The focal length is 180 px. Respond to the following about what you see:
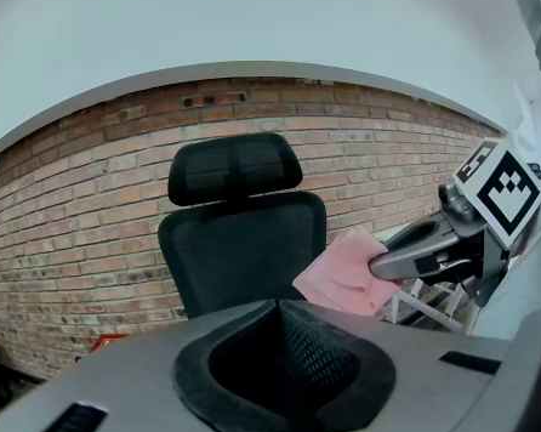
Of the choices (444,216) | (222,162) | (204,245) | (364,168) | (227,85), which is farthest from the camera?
(364,168)

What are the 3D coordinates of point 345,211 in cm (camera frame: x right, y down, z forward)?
(32.2, -1.8, 75.6)

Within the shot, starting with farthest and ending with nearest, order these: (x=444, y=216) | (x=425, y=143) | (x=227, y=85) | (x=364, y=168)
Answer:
(x=425, y=143) → (x=364, y=168) → (x=227, y=85) → (x=444, y=216)

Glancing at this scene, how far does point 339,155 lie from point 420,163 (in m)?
0.574

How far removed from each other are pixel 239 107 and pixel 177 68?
25.2cm

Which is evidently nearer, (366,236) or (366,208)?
(366,236)

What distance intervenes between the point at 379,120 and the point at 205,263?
969mm

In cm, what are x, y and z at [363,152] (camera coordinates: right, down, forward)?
(41.7, -28.8, 74.7)

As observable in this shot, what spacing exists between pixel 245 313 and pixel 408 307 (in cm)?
143.4

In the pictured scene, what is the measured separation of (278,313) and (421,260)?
0.155 meters

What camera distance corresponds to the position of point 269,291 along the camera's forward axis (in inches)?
21.26

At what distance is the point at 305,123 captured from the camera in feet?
2.217

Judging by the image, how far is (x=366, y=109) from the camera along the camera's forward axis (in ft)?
2.394

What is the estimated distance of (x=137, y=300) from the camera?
608mm

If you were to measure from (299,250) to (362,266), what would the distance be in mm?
375

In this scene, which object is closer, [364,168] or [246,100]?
[246,100]

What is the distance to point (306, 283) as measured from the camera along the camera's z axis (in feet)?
0.681

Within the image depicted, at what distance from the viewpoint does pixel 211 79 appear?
0.579 m

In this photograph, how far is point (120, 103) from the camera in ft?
1.688

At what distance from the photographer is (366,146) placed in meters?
0.749

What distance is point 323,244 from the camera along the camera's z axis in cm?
57.7

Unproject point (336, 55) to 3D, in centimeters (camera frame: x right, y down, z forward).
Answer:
(24.0, -59.5, 52.1)

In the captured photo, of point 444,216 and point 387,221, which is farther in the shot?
point 387,221
